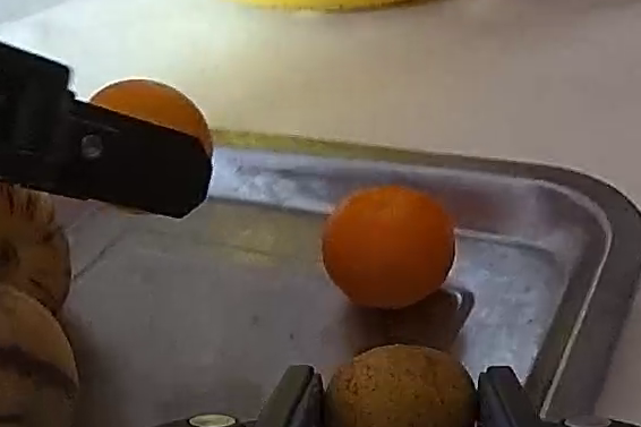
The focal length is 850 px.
In a camera frame with z pointing forward, is the z-offset from the brownish-yellow fruit at 404,403 to the small orange fruit at 386,245 negative or positive?
A: positive
B: negative
Answer: A
If the screen darkens row by row starting at the bottom, which of the small orange fruit at 386,245 or the brownish-yellow fruit at 404,403 goes dark first?
A: the brownish-yellow fruit
B: the small orange fruit
Answer: A
A laser rangefinder at the camera fires one pulse that strikes both the brownish-yellow fruit at 404,403 and the small orange fruit at 386,245. Does the reflection off the brownish-yellow fruit at 404,403 come back earlier?
A: yes
B: no
Answer: A
